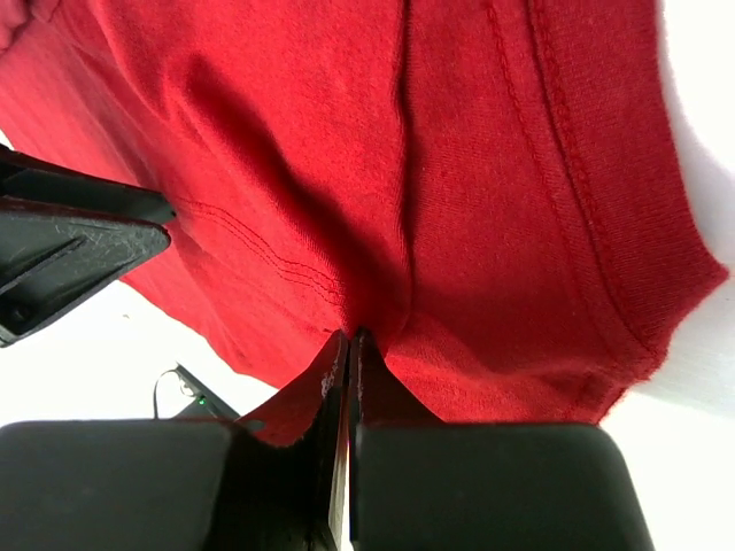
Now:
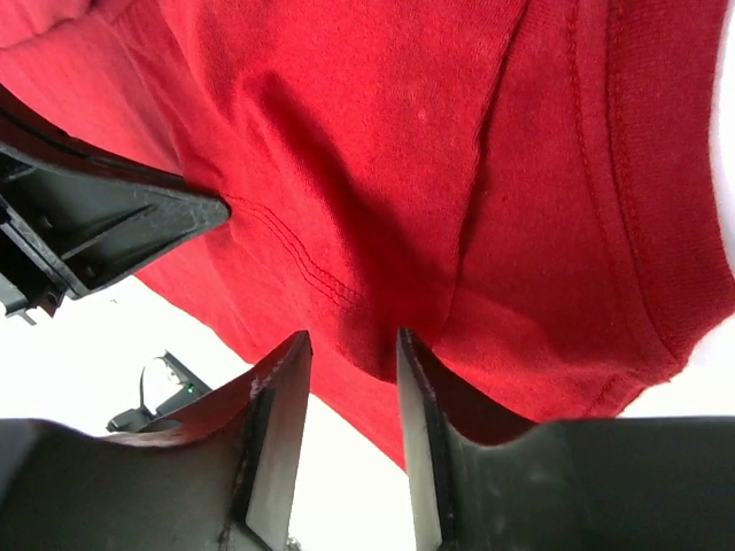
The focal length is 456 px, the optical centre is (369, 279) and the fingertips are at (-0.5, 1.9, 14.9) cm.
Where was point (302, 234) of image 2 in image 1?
[262, 231]
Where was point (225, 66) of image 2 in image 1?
[146, 53]
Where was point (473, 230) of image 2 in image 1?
[417, 213]
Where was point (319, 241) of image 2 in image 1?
[279, 236]
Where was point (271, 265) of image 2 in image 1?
[242, 268]
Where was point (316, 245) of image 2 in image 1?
[277, 240]
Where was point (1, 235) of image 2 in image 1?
out of view
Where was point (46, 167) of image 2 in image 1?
out of view
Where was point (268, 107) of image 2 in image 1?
[195, 95]
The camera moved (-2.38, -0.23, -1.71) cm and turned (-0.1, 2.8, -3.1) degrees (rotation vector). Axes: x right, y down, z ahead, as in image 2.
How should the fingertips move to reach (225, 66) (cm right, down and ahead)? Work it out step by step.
Same point in image 1: (146, 53)
Lens distortion: small
Without the rotation = (146, 53) rotated by (0.1, -2.8, 3.1) degrees = (131, 34)
Parallax in x = 131 - 225 = -94 px
Pixels from centre = 131 - 369 = -238 px
Depth = (focal length * move right - pixels from centre * move ahead) / parallax = (456 * (-2.38) - (-238) * (-1.71)) / (-94) = (-1085.28 - 406.98) / (-94) = -1492.26 / (-94) = 15.9 cm
Right of the camera = (x - centre x) * depth / focal length = (225 - 369) * 15.9 / 456 = -5.0 cm
Down from the camera = (y - centre y) * depth / focal length = (66 - 279) * 15.9 / 456 = -7.4 cm
Offset = (right, down, depth) - fingertips = (-5.0, -7.4, 15.9) - (-0.5, 1.9, 14.9) = (-4.5, -9.3, 1.0) cm
Would closing now pinch that exact spot? no
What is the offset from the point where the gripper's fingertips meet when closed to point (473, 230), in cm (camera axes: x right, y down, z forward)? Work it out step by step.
Same point in image 1: (417, 213)
Lens distortion: small
Without the rotation = (417, 213) rotated by (0.1, -2.8, 3.1) degrees = (398, 215)
Parallax in x = 398 - 473 = -75 px
Pixels from centre = 398 - 369 = 29 px
Depth = (focal length * move right - pixels from centre * move ahead) / parallax = (456 * (-2.38) - 29 * (-1.71)) / (-75) = (-1085.28 - (-49.59)) / (-75) = -1035.69 / (-75) = 13.8 cm
Right of the camera = (x - centre x) * depth / focal length = (473 - 369) * 13.8 / 456 = 3.1 cm
Down from the camera = (y - centre y) * depth / focal length = (230 - 279) * 13.8 / 456 = -1.5 cm
Offset = (right, down, depth) - fingertips = (3.1, -1.5, 13.8) - (-0.5, 1.9, 14.9) = (3.6, -3.4, -1.1) cm
Would closing now pinch that exact spot? no
